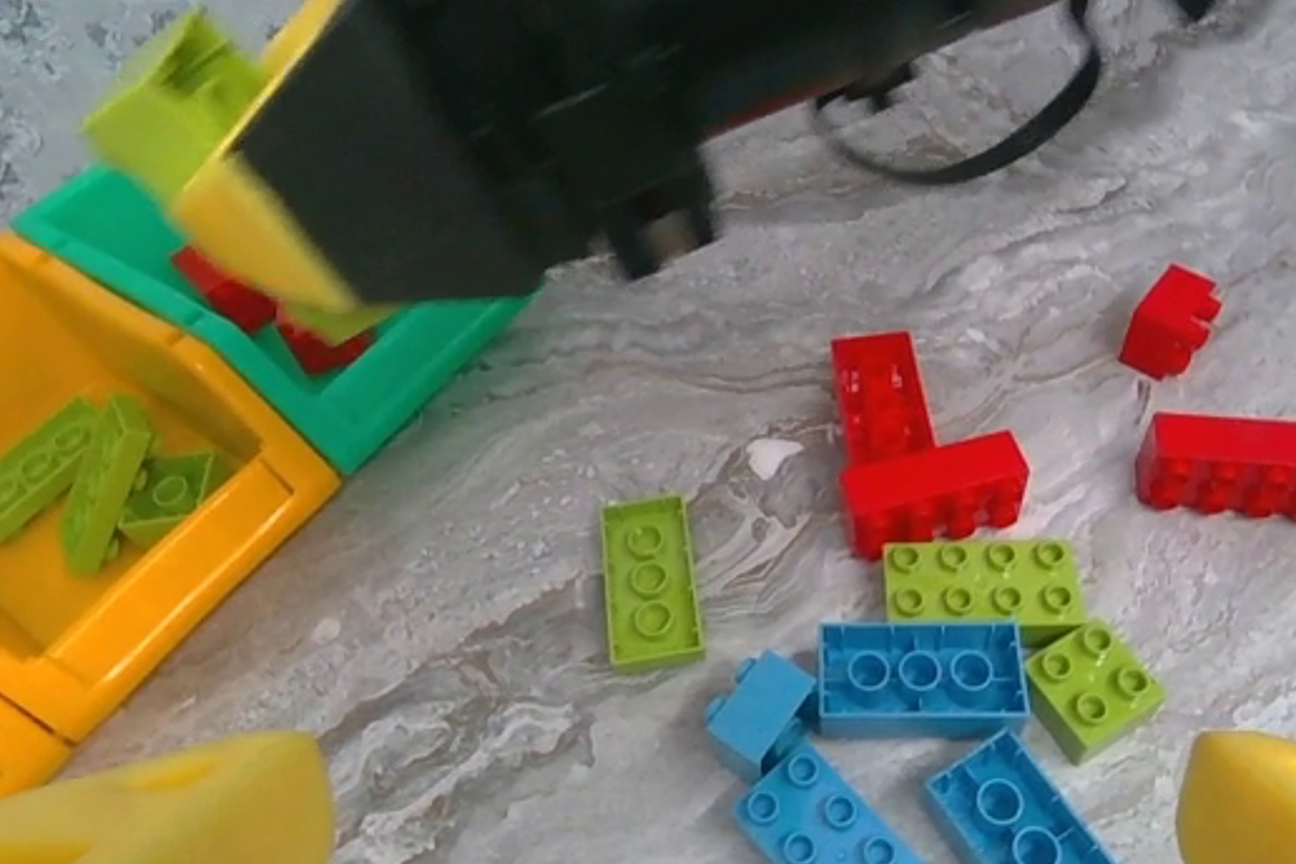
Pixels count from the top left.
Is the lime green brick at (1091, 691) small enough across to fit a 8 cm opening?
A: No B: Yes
B
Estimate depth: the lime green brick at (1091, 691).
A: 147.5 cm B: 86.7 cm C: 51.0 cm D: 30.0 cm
D
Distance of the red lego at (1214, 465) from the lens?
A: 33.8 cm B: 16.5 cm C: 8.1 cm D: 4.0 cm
A
